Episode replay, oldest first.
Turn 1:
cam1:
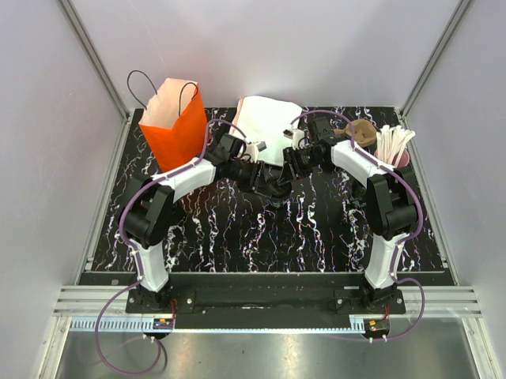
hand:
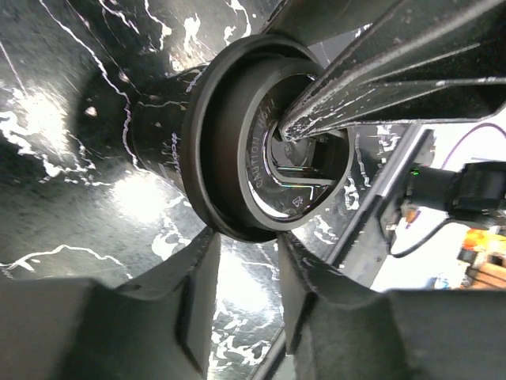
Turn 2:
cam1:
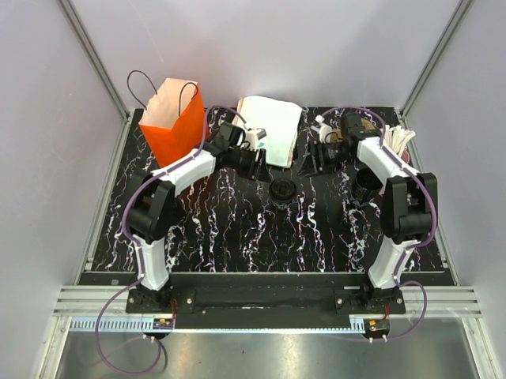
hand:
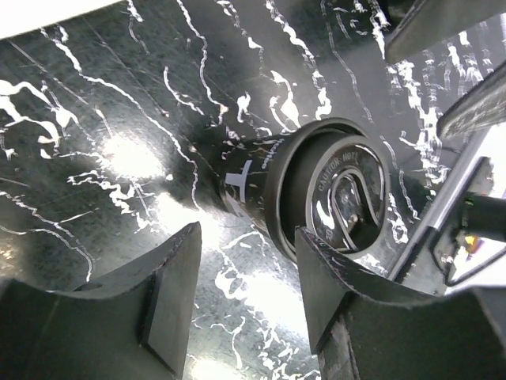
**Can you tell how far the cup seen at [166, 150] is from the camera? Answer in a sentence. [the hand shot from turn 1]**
The cup seen at [166, 150] sits 5.5 inches from the camera.

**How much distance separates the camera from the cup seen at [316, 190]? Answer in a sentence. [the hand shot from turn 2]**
In camera coordinates, the cup seen at [316, 190] has a depth of 6.2 inches.

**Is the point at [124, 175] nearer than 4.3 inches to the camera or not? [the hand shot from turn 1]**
No

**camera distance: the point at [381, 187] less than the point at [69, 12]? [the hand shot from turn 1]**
No

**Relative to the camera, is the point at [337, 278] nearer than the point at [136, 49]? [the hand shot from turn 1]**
Yes

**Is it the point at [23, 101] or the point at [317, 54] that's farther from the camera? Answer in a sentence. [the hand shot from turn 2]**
Comparing how far the point at [23, 101] and the point at [317, 54] are from the camera, the farther is the point at [317, 54].

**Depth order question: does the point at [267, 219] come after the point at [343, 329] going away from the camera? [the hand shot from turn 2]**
Yes

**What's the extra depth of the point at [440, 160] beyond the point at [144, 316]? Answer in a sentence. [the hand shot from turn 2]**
The range offset of the point at [440, 160] beyond the point at [144, 316] is 14.2 inches.

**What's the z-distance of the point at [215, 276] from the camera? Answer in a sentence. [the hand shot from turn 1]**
Looking through the camera, the point at [215, 276] is about 4.0 inches away.

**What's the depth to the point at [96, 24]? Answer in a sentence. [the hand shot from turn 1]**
The camera is separated from the point at [96, 24] by 6.3 inches.

